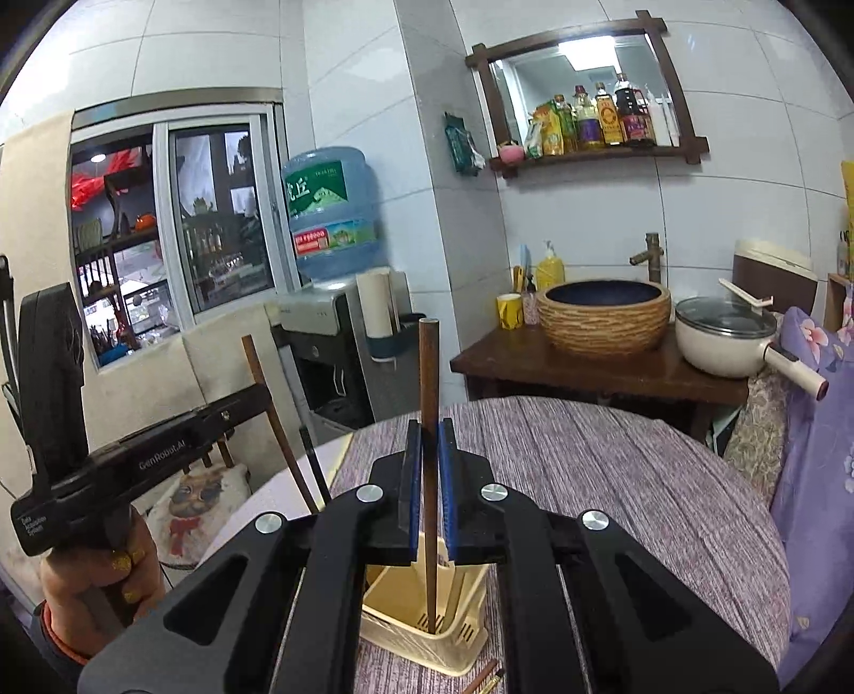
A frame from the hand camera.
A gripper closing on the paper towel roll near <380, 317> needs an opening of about 8.0 cm.
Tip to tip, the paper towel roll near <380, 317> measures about 17.2 cm.
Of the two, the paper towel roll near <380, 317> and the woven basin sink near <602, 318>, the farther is the paper towel roll.
